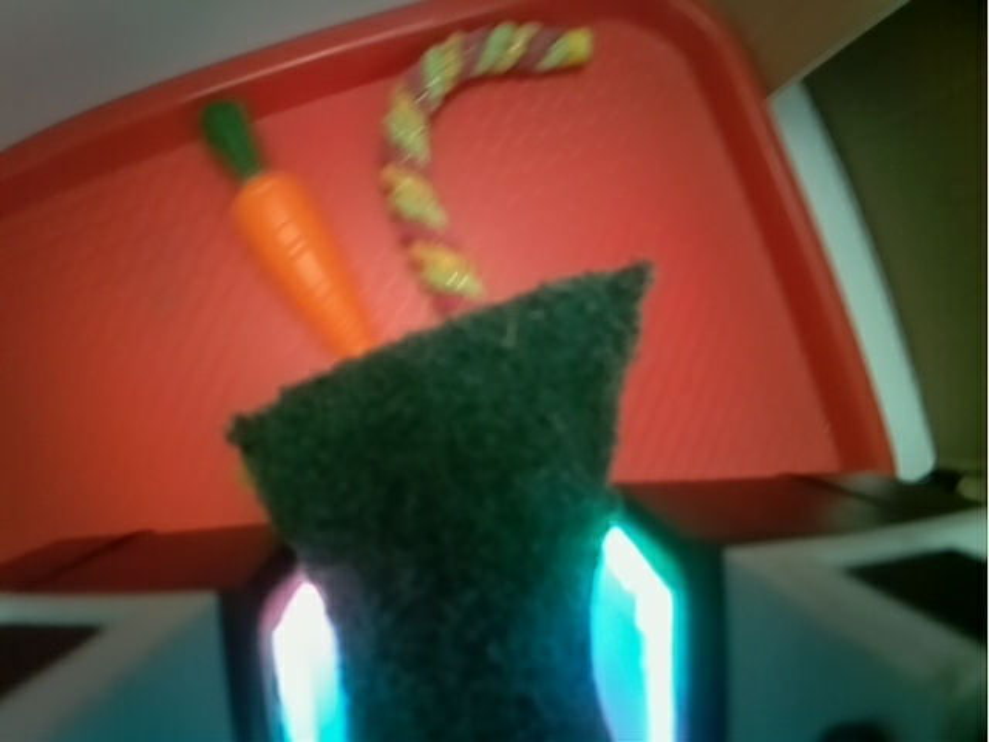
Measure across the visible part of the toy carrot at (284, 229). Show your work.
Real span ~ 2.7 cm
Endpoints: (254, 248), (317, 211)
Span in the image = sqrt((317 - 254)**2 + (248 - 211)**2) = 73 px
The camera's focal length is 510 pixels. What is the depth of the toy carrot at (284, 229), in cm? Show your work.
Depth = focal length * real span / span in the image = 510 * 2.7 / 73 = 18.9 cm
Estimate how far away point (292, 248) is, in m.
0.184
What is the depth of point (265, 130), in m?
0.202
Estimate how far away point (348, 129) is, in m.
0.206
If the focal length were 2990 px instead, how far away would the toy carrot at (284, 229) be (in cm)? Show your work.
Depth = focal length * real span / span in the image = 2990 * 2.7 / 73 = 110.6 cm
